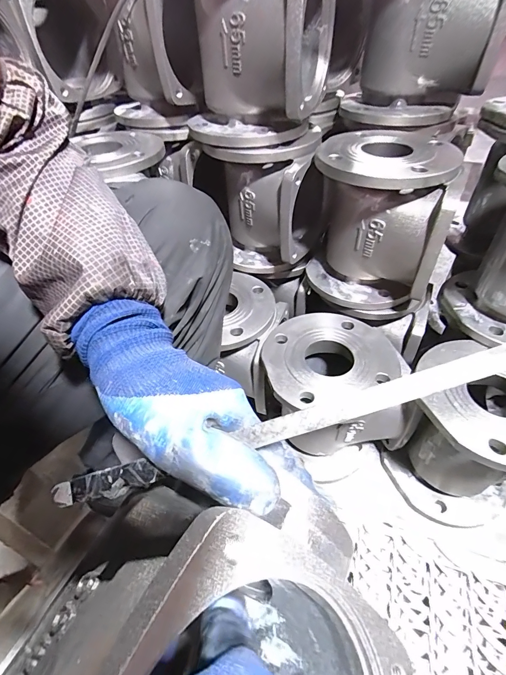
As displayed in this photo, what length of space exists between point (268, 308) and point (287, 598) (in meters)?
0.393

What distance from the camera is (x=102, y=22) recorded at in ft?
1.812

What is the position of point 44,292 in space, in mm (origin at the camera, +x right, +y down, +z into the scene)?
(-140, -30, 231)

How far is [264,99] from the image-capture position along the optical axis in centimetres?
44.0

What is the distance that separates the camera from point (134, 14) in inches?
18.15

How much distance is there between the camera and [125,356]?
0.195 metres

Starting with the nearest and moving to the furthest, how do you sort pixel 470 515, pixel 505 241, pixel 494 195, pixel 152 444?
1. pixel 152 444
2. pixel 505 241
3. pixel 470 515
4. pixel 494 195

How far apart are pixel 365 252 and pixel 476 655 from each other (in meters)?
0.420

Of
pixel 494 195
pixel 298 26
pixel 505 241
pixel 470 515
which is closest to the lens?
pixel 298 26

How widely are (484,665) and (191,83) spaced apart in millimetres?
738

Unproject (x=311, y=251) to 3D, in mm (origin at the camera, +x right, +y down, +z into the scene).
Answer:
(100, -146, 588)

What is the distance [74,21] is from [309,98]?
0.426m

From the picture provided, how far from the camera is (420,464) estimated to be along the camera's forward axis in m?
0.492

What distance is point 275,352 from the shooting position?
1.560 feet

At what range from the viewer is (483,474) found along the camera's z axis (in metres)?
0.428

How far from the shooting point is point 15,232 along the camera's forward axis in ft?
0.761

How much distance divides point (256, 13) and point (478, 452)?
0.533m

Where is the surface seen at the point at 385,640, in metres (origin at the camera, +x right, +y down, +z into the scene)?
(0.064, 0.147, 0.168)

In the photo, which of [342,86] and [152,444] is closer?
[152,444]

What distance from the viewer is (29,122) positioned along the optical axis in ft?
0.763

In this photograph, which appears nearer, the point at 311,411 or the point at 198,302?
the point at 198,302

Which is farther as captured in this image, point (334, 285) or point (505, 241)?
point (334, 285)

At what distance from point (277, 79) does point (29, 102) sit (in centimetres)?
29.1
